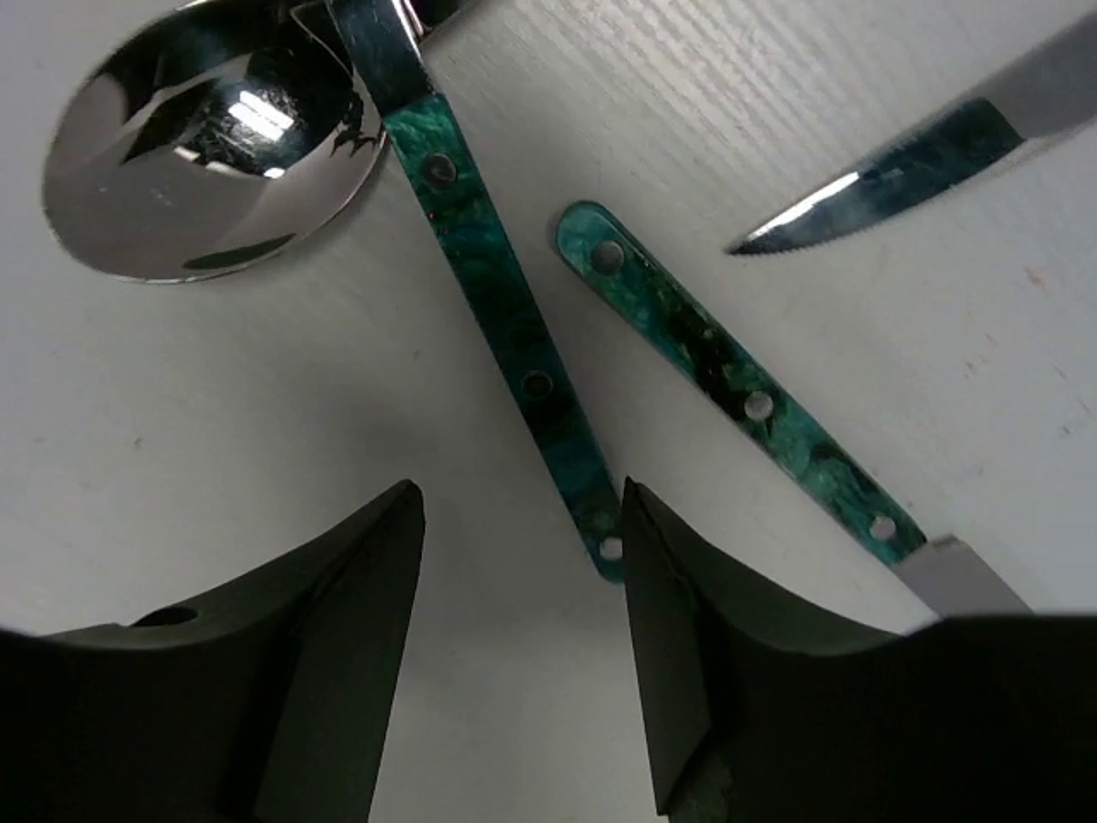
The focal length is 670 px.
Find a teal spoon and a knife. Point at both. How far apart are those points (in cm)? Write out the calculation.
Teal spoon: pixel (472, 258), depth ≈ 13.1 cm
Knife: pixel (909, 155), depth ≈ 13.0 cm
Gap across the image ≈ 8.8 cm
Depth gap = 13.1 - 13.0 = 0.1 cm
Total distance = sqrt(gap across the image^2 + depth gap^2) = sqrt(8.8^2 + 0.1^2) = 8.8 cm
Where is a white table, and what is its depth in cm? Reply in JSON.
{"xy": [206, 446], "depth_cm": 15.9}
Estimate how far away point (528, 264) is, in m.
0.140
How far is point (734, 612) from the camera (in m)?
0.077
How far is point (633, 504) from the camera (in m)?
0.129
